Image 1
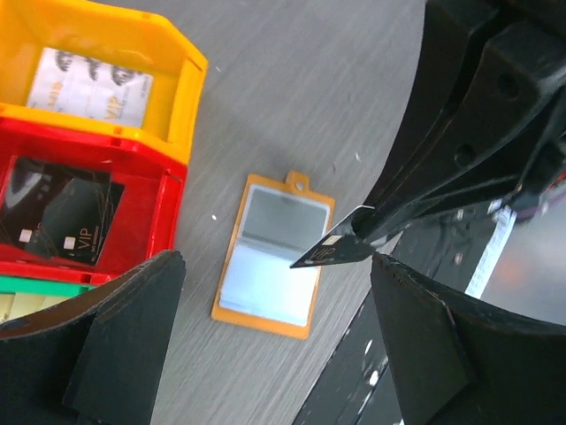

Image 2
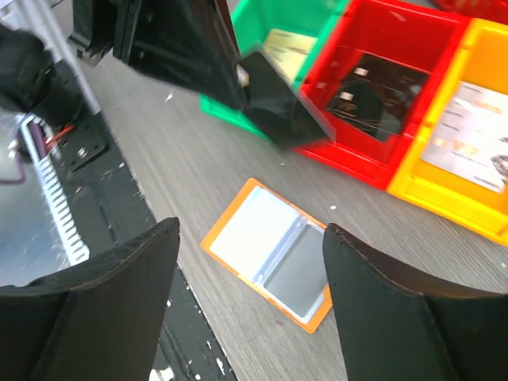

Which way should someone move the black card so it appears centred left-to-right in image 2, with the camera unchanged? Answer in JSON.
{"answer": "left"}
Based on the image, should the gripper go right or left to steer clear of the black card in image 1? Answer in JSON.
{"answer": "right"}
